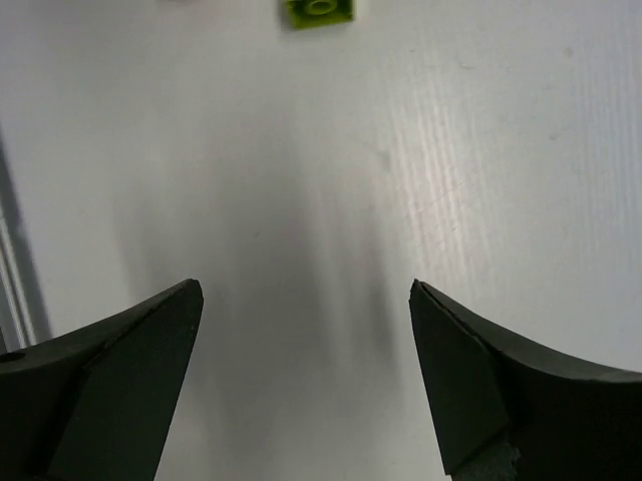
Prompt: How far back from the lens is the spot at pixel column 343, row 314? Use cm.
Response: Depth: 21.2 centimetres.

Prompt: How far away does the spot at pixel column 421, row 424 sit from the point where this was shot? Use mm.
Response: The spot at pixel column 421, row 424 sits about 215 millimetres away.

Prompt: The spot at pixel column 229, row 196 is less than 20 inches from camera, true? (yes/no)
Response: Yes.

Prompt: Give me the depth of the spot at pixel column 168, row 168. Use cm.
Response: About 21.1 centimetres from the camera.

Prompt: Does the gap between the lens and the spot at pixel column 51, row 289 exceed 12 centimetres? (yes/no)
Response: Yes.

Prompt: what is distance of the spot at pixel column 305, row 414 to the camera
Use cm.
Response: 22.1 centimetres or so.

